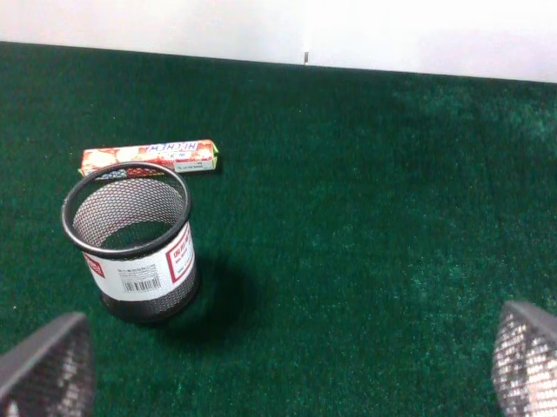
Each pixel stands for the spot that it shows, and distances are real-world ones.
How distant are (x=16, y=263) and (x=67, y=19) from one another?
350 millimetres

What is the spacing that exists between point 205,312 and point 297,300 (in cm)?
7.5

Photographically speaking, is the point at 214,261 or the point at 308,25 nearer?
the point at 214,261

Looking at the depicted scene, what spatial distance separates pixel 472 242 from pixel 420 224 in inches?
1.86

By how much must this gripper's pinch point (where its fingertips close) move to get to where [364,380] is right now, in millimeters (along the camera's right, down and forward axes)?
(59, 96, 273)

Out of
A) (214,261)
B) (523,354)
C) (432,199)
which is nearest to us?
(523,354)

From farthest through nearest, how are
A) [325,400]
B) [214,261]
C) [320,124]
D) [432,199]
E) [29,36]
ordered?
[29,36], [320,124], [432,199], [214,261], [325,400]

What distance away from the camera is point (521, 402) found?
0.390 feet

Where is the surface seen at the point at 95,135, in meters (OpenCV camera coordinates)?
(-0.198, -0.079, 0.570)

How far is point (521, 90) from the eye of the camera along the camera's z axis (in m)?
0.637

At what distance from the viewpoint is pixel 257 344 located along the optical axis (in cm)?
41.0

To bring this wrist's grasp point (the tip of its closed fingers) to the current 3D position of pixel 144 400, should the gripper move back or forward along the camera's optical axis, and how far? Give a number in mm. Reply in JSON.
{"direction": "forward", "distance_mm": 260}

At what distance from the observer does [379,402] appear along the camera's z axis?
0.382 metres

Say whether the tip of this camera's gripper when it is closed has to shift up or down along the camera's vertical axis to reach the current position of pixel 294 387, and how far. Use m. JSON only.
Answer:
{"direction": "down", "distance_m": 0.100}

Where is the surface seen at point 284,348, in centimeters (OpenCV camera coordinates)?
(0.3, 10.7, 40.8)

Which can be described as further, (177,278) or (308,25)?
(308,25)

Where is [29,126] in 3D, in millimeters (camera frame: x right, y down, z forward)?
(-271, -90, 577)

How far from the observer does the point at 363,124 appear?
591mm

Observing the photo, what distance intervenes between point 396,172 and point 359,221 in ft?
0.263

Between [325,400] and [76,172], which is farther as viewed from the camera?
[76,172]

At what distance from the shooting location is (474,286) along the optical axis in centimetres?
45.0

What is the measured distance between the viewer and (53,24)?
66.9 centimetres

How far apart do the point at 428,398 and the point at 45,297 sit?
0.308m

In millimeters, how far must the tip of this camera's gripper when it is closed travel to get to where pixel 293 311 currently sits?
315

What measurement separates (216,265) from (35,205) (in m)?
0.186

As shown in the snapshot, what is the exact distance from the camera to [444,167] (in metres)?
0.547

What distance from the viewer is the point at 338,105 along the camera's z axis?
2.010 feet
